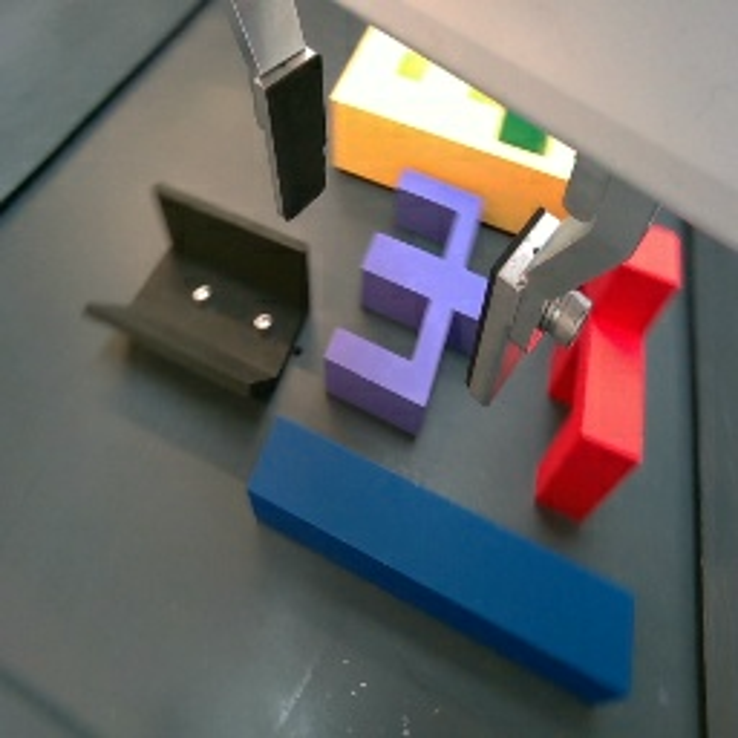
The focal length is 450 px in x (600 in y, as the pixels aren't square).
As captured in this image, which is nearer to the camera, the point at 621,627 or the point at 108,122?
the point at 621,627

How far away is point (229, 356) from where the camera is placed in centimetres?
30.6

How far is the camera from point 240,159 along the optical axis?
40.8cm

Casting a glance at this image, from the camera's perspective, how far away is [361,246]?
1.210 ft

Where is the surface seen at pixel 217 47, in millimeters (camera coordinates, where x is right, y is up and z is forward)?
(-156, 263, 487)

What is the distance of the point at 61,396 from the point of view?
11.76 inches

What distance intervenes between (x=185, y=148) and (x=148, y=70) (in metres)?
0.111

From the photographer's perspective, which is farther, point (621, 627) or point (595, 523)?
point (595, 523)

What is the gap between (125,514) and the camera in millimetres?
267

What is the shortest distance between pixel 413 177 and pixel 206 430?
0.216m

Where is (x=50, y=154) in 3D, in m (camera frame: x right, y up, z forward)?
(-0.275, 0.142, 0.394)

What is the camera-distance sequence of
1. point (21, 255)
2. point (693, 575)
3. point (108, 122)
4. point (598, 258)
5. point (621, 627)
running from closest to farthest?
point (598, 258), point (621, 627), point (693, 575), point (21, 255), point (108, 122)

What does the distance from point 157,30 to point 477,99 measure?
0.346 metres

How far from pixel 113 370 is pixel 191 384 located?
0.056 metres

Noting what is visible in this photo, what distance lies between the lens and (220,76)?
18.28 inches

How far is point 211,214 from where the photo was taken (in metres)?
0.309

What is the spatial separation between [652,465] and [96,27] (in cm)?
55.5

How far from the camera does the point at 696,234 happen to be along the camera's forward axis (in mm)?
370

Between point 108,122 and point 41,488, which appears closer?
point 41,488

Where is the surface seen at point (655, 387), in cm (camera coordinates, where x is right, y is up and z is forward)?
(21.3, -1.0, 32.2)

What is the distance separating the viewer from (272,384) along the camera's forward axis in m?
0.300

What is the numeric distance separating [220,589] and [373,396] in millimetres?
124

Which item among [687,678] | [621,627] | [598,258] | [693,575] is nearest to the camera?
[598,258]
